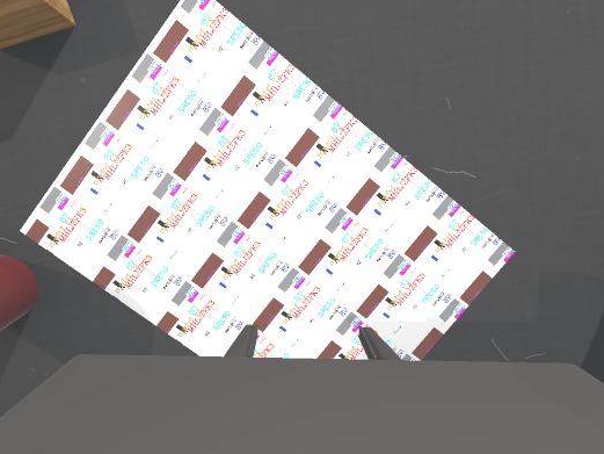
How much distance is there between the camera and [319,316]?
22.2cm

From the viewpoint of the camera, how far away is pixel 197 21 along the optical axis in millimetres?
185

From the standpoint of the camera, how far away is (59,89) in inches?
7.22

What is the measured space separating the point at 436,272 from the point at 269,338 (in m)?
0.14

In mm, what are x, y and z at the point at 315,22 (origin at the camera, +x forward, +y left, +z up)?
(192, -9, 138)

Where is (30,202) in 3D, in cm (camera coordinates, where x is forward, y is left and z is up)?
(19.2, 19.3, 1.7)

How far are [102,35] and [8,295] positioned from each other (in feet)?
0.59

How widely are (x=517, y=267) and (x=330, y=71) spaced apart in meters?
0.20

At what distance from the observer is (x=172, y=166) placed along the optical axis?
0.646 ft

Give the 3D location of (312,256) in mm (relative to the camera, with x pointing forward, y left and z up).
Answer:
(215, -7, -22)

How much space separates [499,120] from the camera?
8.34 inches

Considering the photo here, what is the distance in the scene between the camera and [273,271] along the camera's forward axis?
214 millimetres

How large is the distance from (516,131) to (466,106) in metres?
0.04

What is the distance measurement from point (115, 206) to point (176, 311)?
89 mm

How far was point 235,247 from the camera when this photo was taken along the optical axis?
20.9 centimetres

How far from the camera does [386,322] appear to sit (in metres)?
0.23

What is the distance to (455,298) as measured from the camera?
0.23 metres
